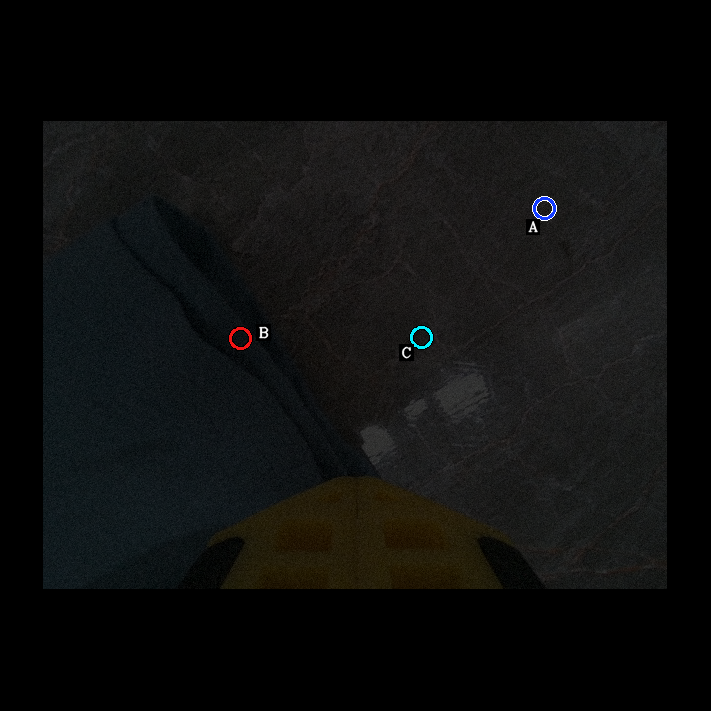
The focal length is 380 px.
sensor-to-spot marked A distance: 10.0 centimetres
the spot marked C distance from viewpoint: 10.7 centimetres
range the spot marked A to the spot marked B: 8.6 centimetres
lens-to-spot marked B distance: 9.5 centimetres
